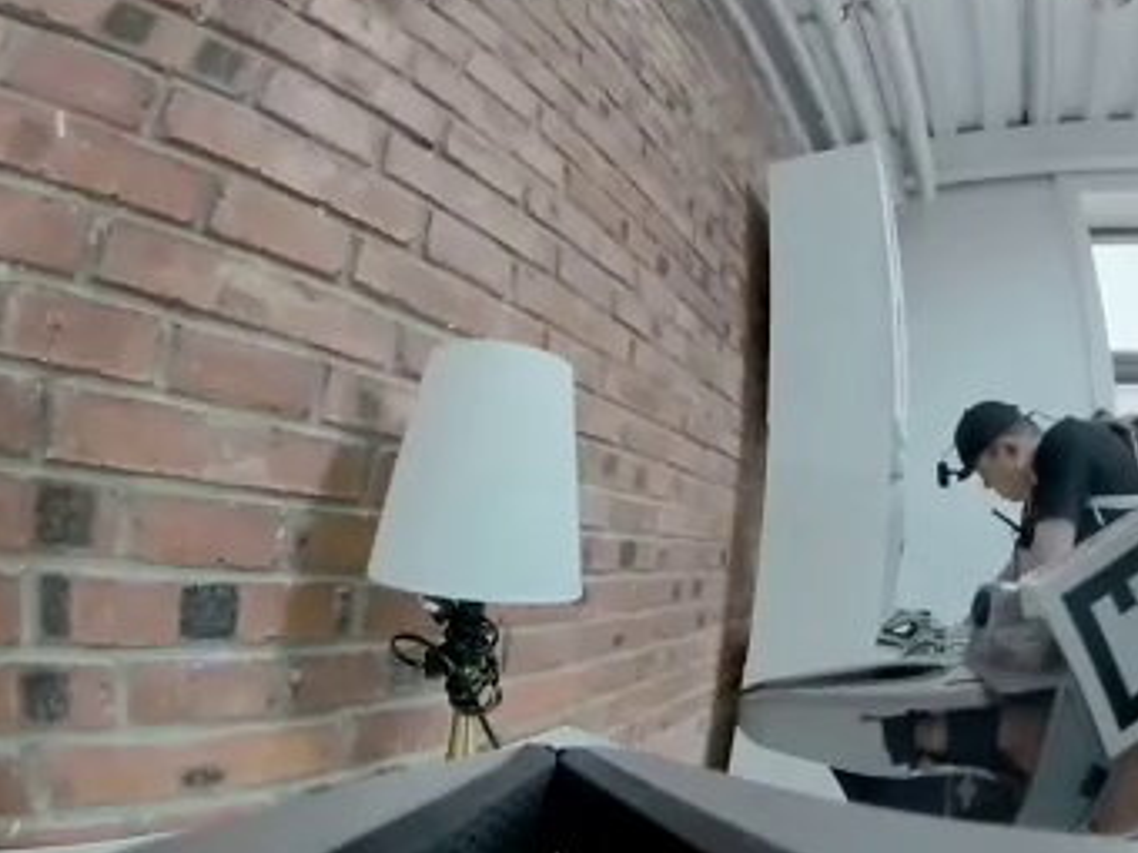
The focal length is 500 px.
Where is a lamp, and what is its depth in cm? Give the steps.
Location: (480, 480)
Endpoints: (373, 550), (577, 550)
Apparent size = 577 - 373 = 204 px
True size ~ 13.9 cm
Distance from the camera = focal length * true size / apparent size = 500 * 13.9 / 204 = 34.1 cm
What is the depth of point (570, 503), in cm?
36.0
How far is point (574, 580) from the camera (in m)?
0.354
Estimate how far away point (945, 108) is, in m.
1.577
